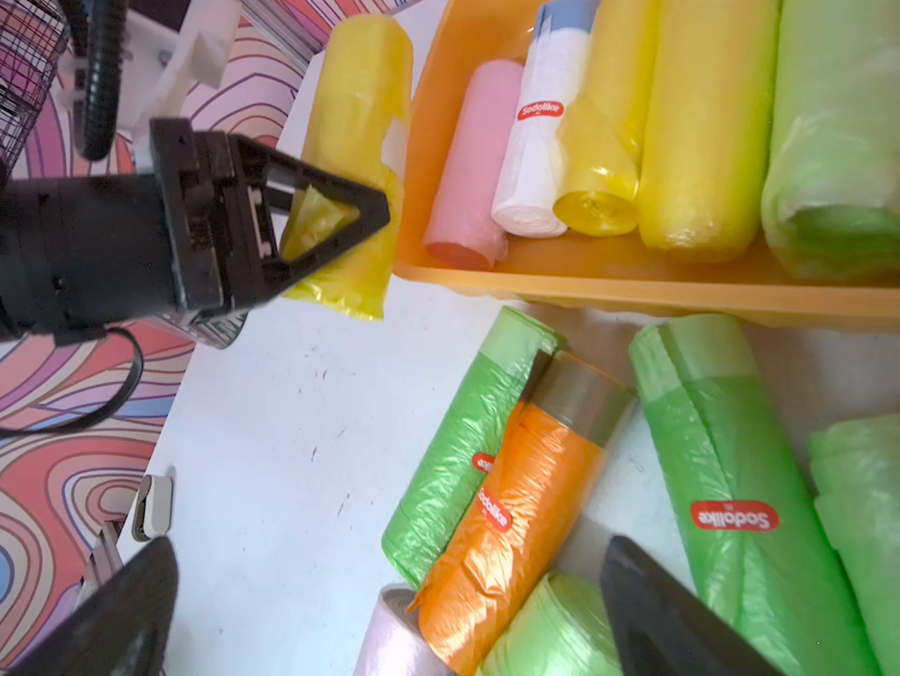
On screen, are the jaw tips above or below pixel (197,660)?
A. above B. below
A. above
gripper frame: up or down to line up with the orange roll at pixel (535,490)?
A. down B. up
A. down
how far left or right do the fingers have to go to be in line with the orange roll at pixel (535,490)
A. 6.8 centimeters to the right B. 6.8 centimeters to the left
A. 6.8 centimeters to the right
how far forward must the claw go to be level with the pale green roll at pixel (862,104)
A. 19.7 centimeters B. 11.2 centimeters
B. 11.2 centimeters
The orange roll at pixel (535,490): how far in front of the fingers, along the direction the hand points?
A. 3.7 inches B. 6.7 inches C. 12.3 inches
A. 3.7 inches
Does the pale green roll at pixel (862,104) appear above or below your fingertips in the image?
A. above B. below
A. above
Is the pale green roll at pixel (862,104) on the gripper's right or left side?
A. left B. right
B. right
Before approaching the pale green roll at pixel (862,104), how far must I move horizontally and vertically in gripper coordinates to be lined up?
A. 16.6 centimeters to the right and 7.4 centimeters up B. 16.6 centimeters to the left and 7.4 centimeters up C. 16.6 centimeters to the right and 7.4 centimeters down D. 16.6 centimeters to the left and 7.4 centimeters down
A. 16.6 centimeters to the right and 7.4 centimeters up
